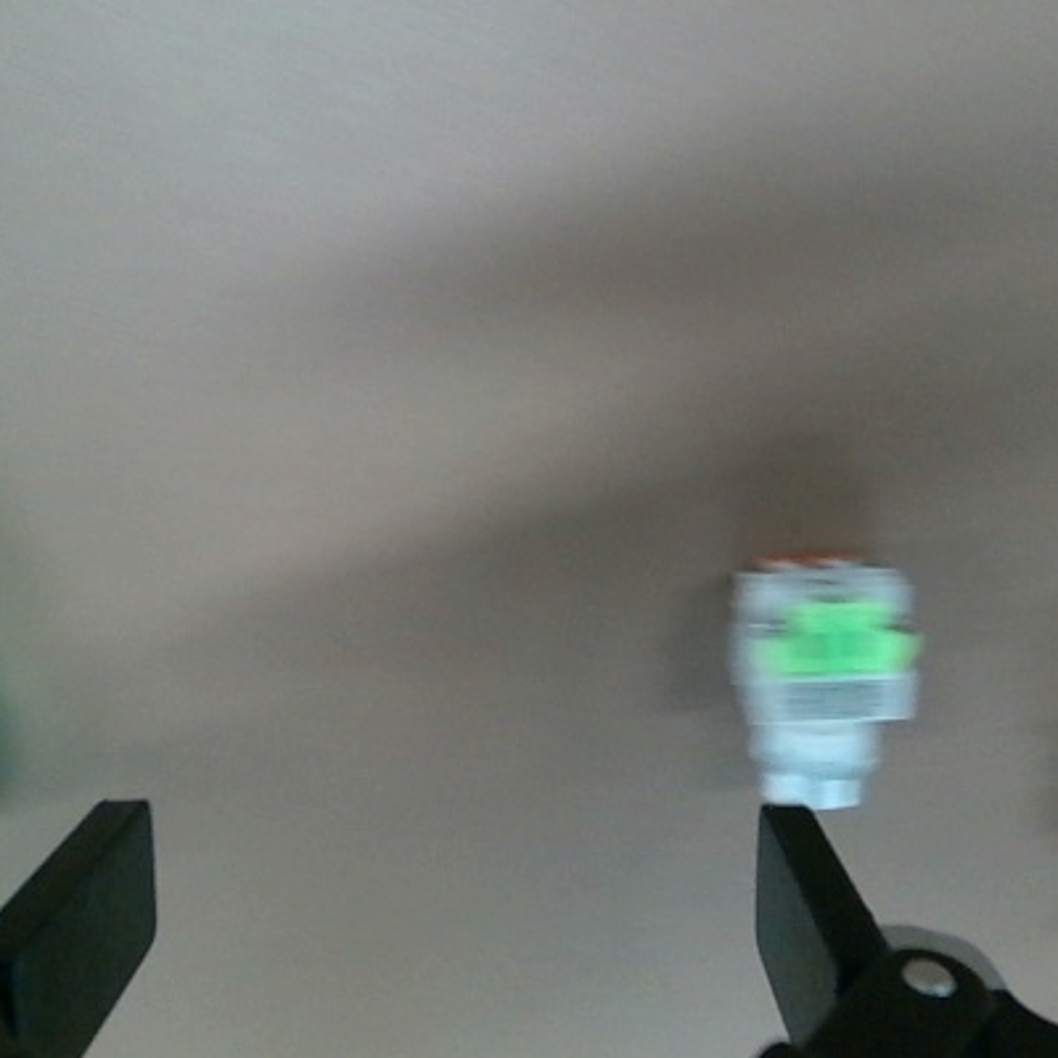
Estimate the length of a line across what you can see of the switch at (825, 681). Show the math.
Actual span: about 6.9 cm
Opposite edges: (825, 559), (825, 808)
Span in the image = 808 - 559 = 249 px
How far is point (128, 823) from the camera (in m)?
0.141
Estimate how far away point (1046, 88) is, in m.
0.240
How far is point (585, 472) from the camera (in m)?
0.271
